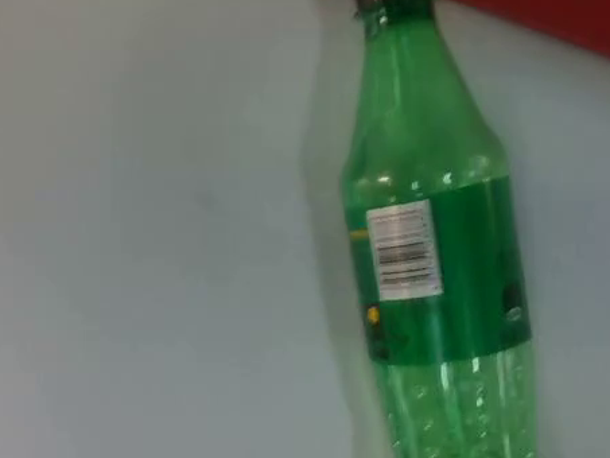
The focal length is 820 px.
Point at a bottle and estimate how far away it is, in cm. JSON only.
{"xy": [427, 200], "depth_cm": 29.2}
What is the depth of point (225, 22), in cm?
33.0
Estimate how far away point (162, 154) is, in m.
0.33
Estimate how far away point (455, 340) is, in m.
0.30
